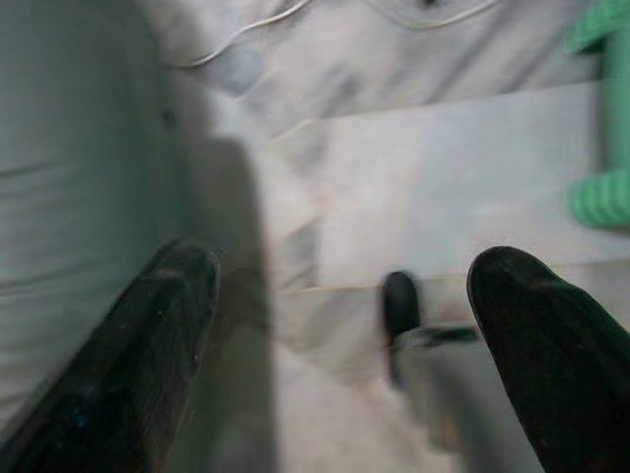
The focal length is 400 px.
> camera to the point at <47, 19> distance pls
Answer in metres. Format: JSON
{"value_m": 0.336}
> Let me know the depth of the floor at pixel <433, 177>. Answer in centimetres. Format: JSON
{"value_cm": 67.5}
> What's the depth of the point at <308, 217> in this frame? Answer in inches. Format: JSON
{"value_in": 27.7}
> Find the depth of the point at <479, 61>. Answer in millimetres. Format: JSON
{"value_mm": 666}
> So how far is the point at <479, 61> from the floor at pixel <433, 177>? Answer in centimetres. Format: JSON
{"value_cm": 20.8}
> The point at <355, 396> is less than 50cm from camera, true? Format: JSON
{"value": false}
